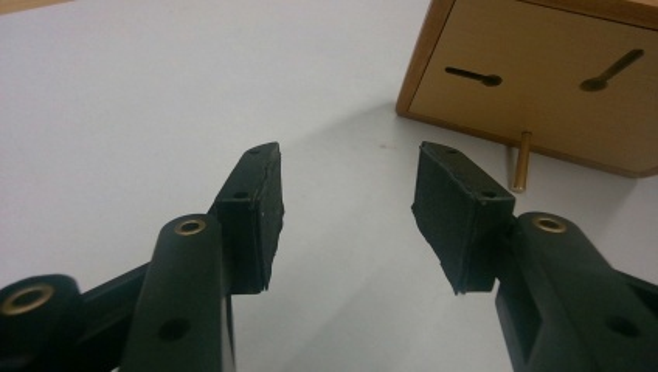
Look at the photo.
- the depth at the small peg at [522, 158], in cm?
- Estimated at 21.4 centimetres.
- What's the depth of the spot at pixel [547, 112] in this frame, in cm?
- Approximately 20.1 centimetres.
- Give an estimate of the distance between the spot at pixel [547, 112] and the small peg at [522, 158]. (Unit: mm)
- It comes to 31 millimetres.
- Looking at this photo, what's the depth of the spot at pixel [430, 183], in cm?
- 10.0 centimetres or so.
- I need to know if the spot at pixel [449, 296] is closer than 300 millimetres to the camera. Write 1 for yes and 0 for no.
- 1
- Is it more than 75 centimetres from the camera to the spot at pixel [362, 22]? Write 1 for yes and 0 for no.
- 0
